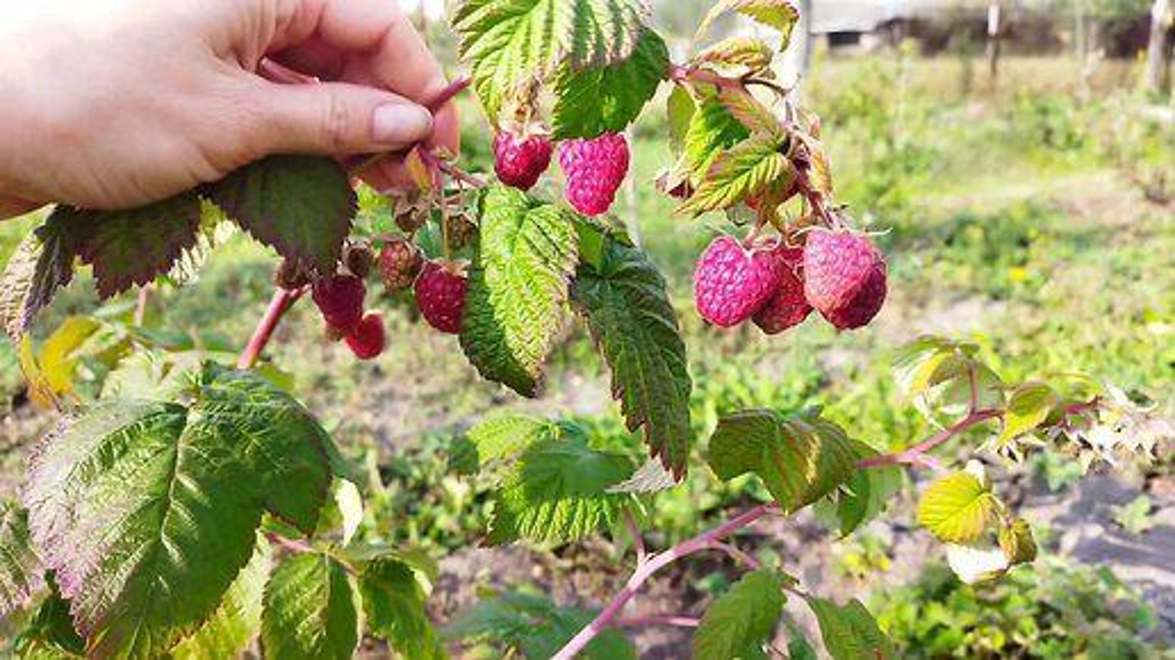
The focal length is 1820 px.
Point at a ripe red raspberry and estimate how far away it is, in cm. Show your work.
Position in the image: (734, 283)
Edge pixels: (697, 310), (770, 253)
Apparent size = √((770 − 697)² + (310 − 253)²) = 93 px
Real size ≈ 2.6 cm
Distance = focal length × real size ÷ apparent size = 1820 × 2.6 ÷ 93 = 50.9 cm
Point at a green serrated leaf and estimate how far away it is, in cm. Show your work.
Position in the image: (641, 349)
Edge pixels: (606, 240), (682, 474)
Apparent size = √((682 − 606)² + (474 − 240)²) = 246 px
Real size ≈ 6.5 cm
Distance = focal length × real size ÷ apparent size = 1820 × 6.5 ÷ 246 = 48.1 cm
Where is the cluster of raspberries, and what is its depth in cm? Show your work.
Position in the image: (791, 283)
Edge pixels: (695, 285), (884, 278)
Apparent size = √((884 − 695)² + (285 − 278)²) = 189 px
Real size ≈ 5.3 cm
Distance = focal length × real size ÷ apparent size = 1820 × 5.3 ÷ 189 = 51.0 cm
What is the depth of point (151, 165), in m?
0.497
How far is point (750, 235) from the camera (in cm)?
50.7
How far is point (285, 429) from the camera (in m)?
0.513
